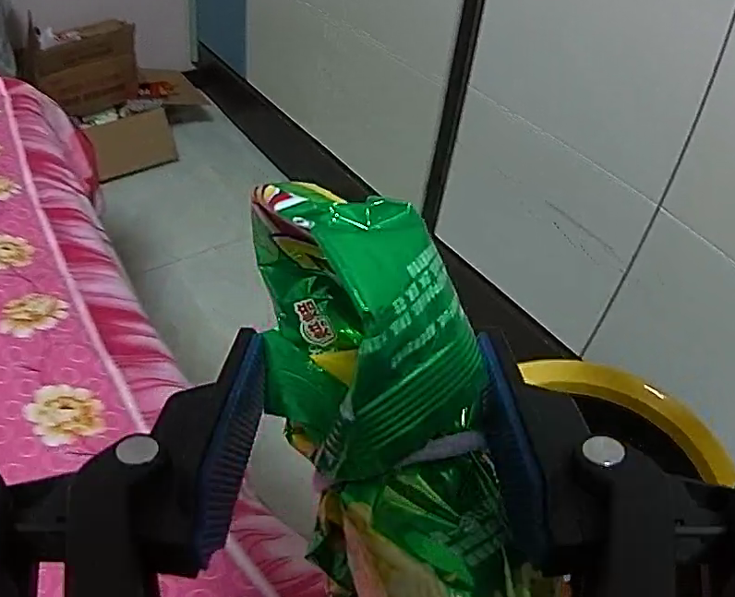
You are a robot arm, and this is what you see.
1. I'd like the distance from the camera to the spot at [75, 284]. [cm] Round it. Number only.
41
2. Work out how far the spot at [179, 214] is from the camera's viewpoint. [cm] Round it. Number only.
134
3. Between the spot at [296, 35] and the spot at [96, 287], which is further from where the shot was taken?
spot at [296, 35]
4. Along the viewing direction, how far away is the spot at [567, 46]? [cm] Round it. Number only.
66
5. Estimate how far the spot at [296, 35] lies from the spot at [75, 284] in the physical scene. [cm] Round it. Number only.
96
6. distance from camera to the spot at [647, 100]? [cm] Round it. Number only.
60
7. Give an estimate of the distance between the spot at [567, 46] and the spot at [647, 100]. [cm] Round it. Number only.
14
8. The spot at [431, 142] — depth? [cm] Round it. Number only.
96
